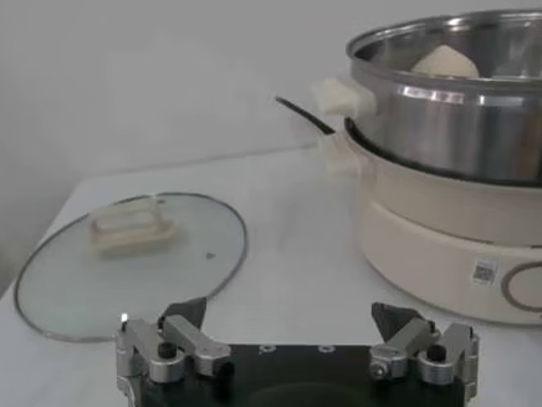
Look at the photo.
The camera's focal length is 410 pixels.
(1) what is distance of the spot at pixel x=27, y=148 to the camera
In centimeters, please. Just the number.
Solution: 68
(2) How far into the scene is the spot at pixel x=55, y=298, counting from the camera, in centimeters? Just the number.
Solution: 44
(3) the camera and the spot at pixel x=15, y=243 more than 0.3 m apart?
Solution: yes
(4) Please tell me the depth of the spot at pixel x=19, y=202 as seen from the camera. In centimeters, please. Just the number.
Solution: 72
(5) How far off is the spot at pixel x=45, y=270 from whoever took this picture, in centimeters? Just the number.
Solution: 49
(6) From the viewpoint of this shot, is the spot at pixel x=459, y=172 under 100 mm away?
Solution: no
